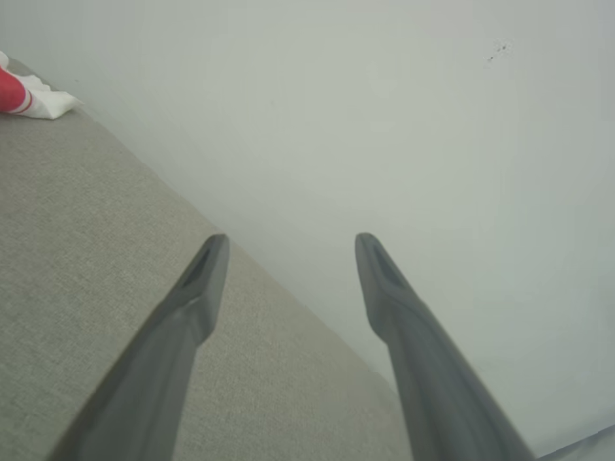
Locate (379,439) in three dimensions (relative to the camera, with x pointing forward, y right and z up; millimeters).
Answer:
(420, 94, -274)

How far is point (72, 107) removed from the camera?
1.194 ft

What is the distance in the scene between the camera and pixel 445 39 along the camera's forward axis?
1.740ft

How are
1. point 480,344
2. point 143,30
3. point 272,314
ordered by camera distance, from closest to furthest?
point 272,314, point 143,30, point 480,344

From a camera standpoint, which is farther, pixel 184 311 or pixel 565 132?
pixel 565 132

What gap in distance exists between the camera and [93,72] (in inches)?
21.08

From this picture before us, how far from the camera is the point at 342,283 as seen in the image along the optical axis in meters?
0.73

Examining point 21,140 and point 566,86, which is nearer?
point 21,140

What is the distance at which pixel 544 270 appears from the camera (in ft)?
2.40

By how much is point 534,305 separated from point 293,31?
80.9 cm

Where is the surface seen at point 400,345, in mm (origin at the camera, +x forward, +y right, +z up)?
(73, 21, -26)

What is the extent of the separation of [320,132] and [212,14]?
264mm

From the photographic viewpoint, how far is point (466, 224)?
67.5cm

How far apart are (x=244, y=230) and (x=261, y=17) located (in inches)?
15.21

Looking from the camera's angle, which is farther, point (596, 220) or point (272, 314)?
point (596, 220)

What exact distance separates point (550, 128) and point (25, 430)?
2.657ft

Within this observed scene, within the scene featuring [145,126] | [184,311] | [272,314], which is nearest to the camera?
[184,311]

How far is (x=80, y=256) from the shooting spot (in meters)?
0.25

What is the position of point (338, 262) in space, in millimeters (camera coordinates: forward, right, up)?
(704, 68, -71)

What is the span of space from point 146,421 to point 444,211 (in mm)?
685

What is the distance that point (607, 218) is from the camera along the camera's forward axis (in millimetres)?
680

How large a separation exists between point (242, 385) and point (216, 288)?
0.24 m

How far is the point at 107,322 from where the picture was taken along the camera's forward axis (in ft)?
0.76
